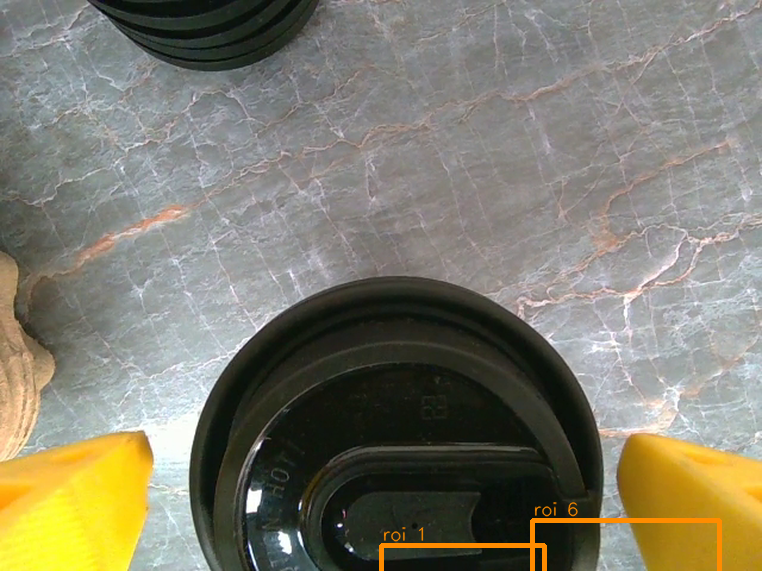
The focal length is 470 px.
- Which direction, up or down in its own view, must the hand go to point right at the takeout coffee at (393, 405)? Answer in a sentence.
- That's a move up.
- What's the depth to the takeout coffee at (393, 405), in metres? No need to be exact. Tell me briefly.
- 0.08 m.
